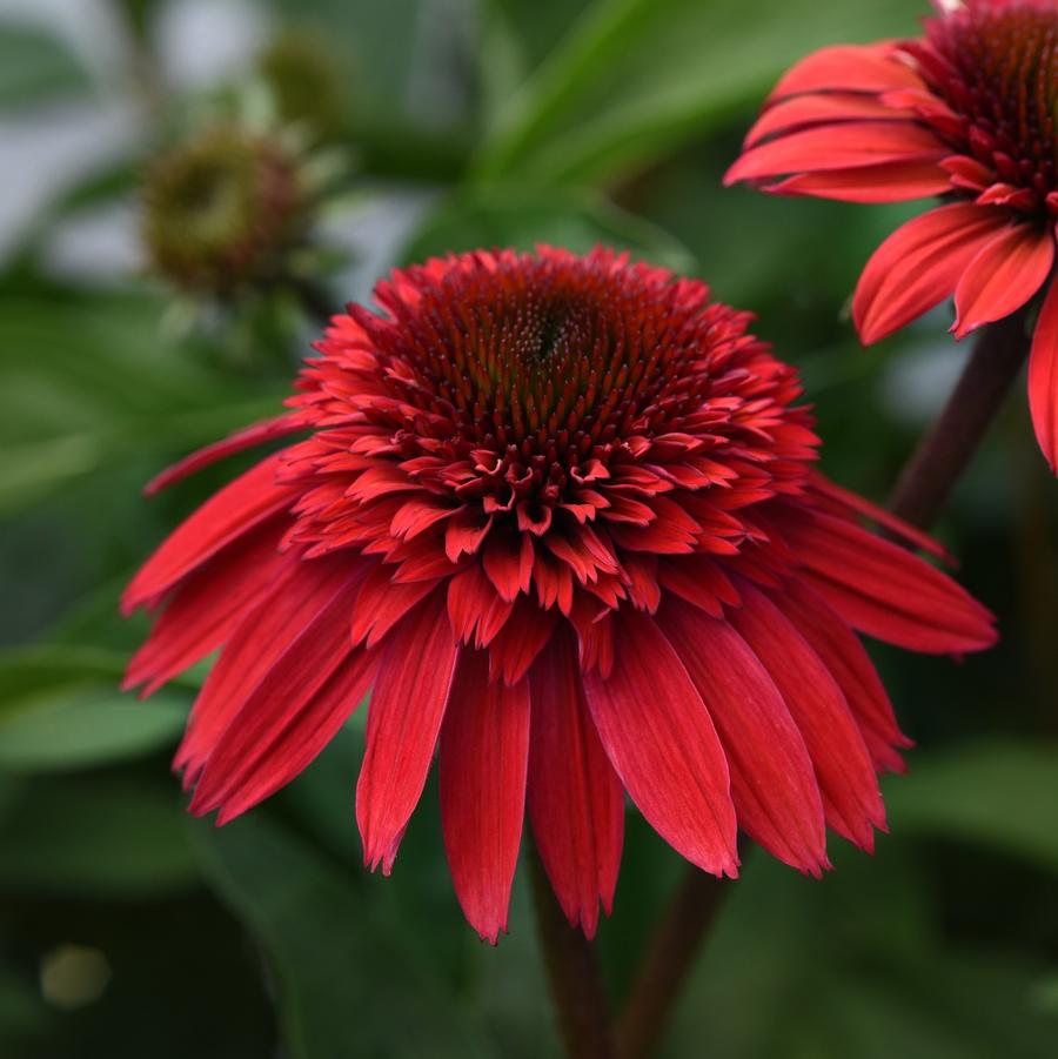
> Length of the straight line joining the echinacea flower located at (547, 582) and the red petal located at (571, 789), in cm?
1.9
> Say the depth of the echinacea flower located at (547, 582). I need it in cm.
18.9
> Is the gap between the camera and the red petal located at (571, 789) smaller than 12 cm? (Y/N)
N.
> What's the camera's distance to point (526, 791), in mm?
185
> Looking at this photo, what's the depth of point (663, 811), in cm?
18.3
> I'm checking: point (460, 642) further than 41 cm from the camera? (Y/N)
N.
